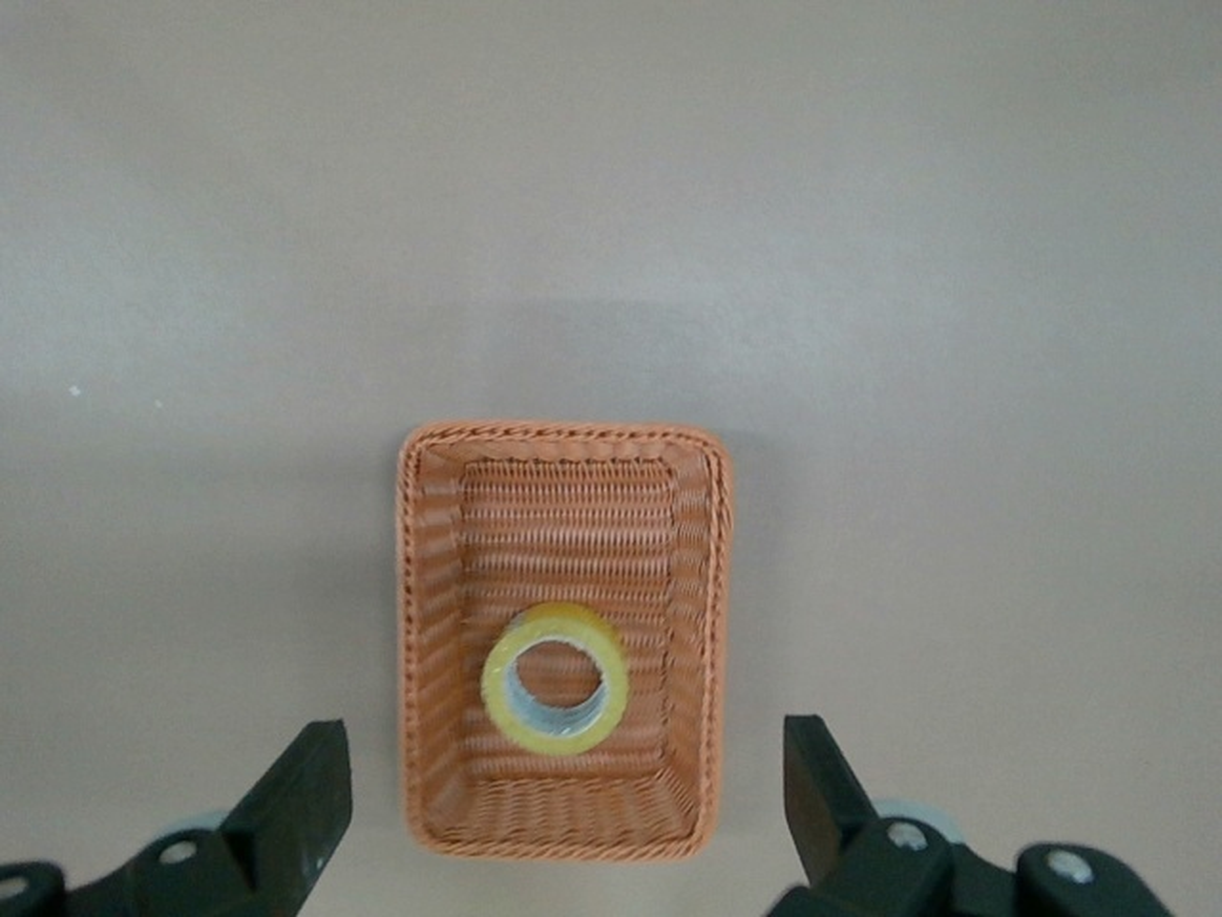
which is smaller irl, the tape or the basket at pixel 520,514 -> The tape.
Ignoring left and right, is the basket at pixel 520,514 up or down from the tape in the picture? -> Up.
